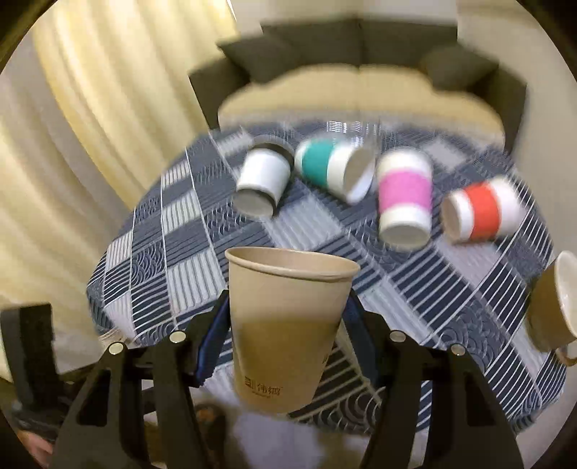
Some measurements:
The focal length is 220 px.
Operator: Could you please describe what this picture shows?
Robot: A black gripper holds a tan cup in front of a round table with several colourful banded cups on it, with a sofa and a pale yellow curtain in the background.
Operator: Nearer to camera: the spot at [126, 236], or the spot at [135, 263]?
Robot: spot at [135, 263]
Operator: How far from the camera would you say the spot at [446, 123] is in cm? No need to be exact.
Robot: 51
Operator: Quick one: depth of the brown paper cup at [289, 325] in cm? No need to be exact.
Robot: 8
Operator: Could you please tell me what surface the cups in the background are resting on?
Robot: A table with a patterned cloth.
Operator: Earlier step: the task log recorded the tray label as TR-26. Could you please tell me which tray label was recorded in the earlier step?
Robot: TR-26.
